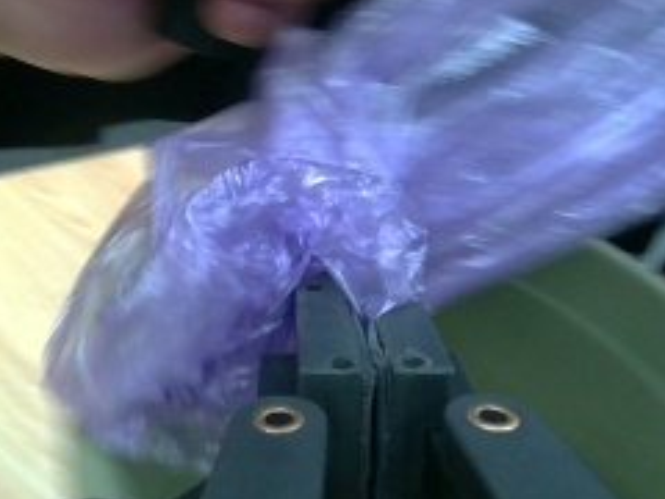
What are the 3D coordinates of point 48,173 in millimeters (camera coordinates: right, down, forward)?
(-245, -66, 507)

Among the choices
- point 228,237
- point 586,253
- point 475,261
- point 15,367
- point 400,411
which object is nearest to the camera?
point 400,411

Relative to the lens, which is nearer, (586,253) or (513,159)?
(513,159)

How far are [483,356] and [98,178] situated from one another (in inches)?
15.07

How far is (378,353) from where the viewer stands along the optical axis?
0.09 meters

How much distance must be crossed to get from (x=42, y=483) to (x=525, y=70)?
0.30 meters

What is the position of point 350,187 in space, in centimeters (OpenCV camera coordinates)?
(0.3, -1.1, 11.0)

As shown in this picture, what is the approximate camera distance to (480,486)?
60 mm

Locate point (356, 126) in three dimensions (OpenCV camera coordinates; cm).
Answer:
(0.5, -2.6, 12.8)

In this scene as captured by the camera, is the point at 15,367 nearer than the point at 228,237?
No

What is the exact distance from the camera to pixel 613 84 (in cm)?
11.9

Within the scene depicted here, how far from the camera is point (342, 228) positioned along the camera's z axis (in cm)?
10.6

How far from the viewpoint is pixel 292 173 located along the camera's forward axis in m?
0.11

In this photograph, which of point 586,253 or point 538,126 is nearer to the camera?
point 538,126

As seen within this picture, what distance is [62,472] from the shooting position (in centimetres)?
30.5

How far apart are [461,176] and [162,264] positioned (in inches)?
2.48

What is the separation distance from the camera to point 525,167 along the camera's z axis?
4.88 inches

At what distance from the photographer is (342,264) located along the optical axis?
4.09 inches

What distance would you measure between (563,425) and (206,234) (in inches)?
8.25

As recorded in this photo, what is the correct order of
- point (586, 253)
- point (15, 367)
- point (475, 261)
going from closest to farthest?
point (475, 261) → point (586, 253) → point (15, 367)

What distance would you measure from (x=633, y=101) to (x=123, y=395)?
11.6 cm

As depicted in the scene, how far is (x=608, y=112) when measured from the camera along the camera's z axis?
4.70 inches

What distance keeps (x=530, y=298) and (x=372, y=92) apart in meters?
0.16
